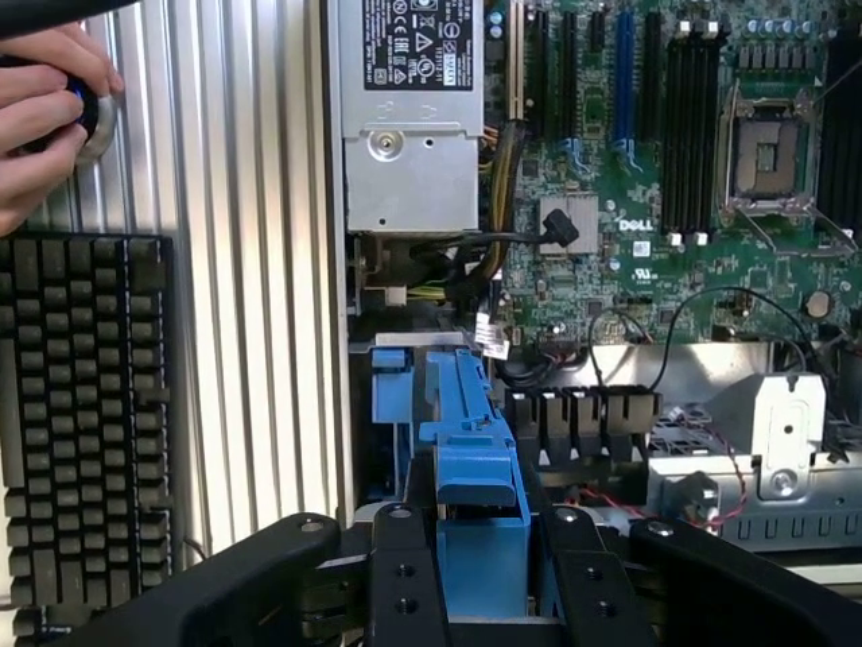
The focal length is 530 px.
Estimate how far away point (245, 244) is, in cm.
41.8
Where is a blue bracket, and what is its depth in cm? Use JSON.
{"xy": [482, 560], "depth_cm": 11.2}
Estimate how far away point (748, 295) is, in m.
0.409
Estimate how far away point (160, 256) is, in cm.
39.4
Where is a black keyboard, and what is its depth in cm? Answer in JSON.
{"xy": [85, 303], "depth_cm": 38.8}
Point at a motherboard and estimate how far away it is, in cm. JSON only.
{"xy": [695, 127], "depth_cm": 39.9}
